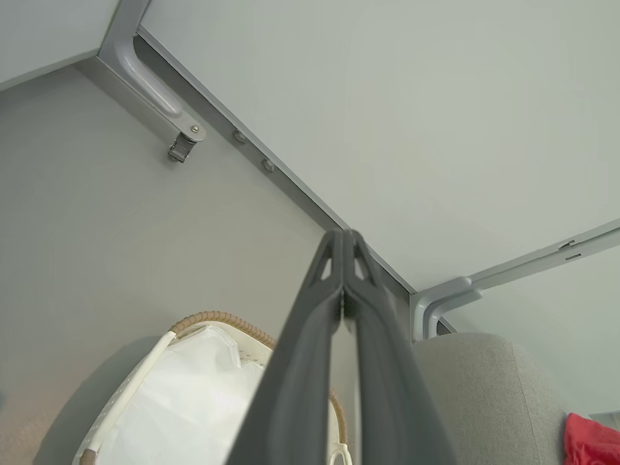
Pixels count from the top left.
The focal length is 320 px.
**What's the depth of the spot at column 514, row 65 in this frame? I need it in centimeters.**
approx. 48.7cm

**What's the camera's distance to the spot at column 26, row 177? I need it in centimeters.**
approx. 45.2cm

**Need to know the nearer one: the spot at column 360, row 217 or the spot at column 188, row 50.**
the spot at column 188, row 50

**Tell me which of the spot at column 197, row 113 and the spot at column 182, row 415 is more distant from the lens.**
the spot at column 197, row 113

